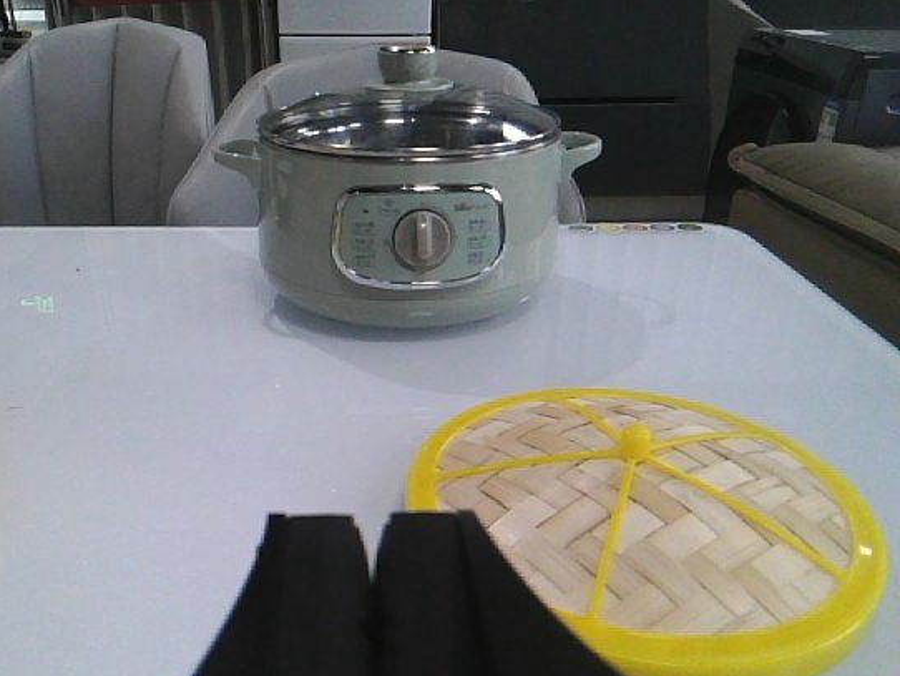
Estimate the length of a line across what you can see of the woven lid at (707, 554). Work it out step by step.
Actual size ≈ 21.3 cm
Edge pixels: (507, 398), (839, 656)
Size in the image = sqrt((839 - 507)^2 + (656 - 398)^2) = 420 px
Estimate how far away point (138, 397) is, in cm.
54.1
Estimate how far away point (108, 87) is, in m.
1.47
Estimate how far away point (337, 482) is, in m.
0.45
